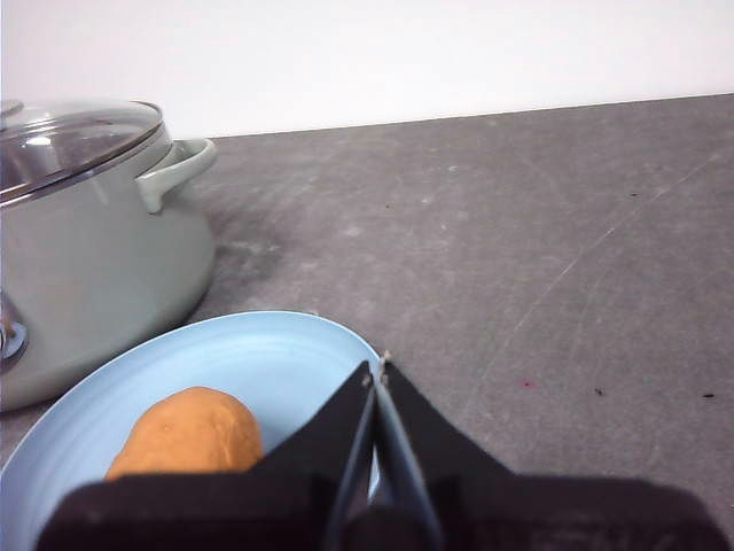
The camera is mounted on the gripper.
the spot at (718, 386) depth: 11 inches.
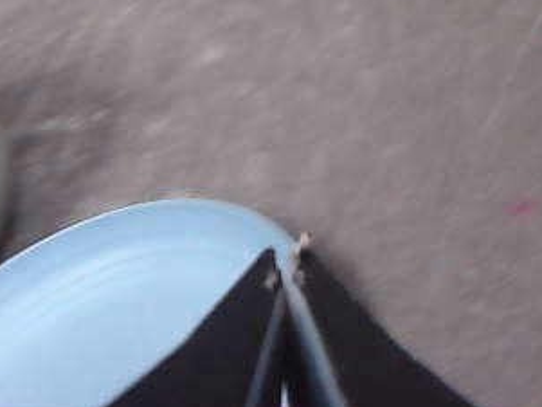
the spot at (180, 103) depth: 18 inches.
